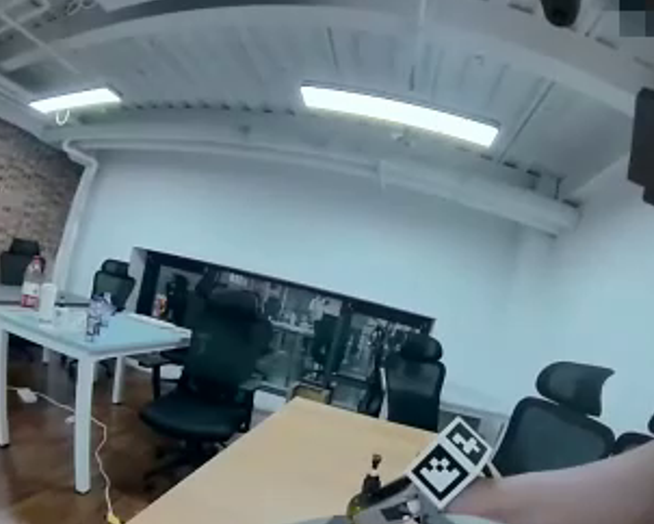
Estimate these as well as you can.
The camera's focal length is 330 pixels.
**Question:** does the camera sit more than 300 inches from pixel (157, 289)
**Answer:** no

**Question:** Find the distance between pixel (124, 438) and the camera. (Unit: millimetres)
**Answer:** 1624 millimetres

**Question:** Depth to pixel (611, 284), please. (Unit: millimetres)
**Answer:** 1247 millimetres

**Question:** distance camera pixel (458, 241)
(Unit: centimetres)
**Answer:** 251.5 centimetres

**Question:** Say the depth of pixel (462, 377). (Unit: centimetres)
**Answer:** 229.4 centimetres

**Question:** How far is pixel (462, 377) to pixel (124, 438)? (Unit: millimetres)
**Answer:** 2371 millimetres

